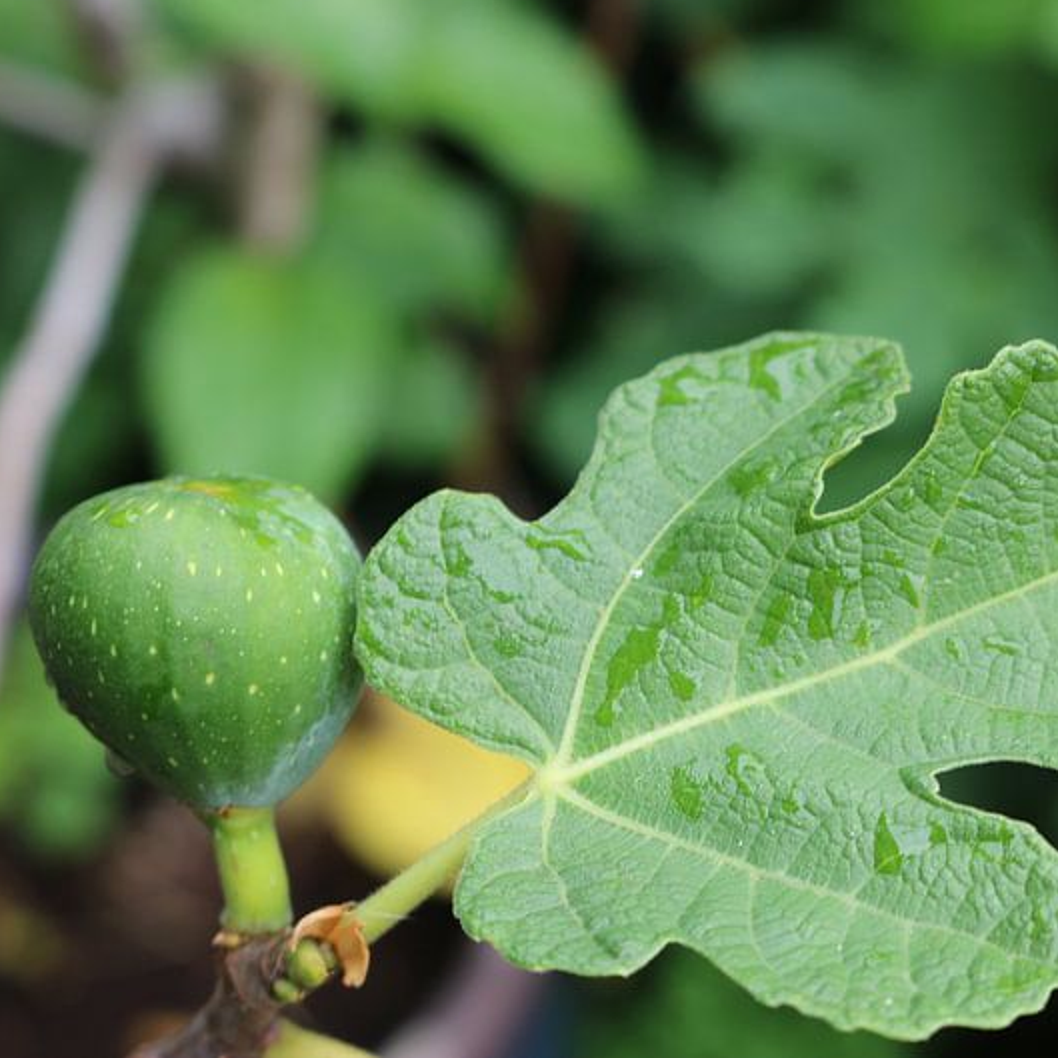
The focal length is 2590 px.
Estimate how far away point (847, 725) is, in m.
0.308
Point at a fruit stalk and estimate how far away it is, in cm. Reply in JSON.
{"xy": [251, 871], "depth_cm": 30.8}
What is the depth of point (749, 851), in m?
0.304
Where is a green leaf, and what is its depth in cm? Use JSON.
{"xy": [269, 371], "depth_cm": 65.2}
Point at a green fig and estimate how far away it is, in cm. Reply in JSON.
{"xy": [201, 631], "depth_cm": 30.7}
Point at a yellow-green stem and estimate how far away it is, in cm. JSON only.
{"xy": [413, 885], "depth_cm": 30.0}
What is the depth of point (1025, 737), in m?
0.306
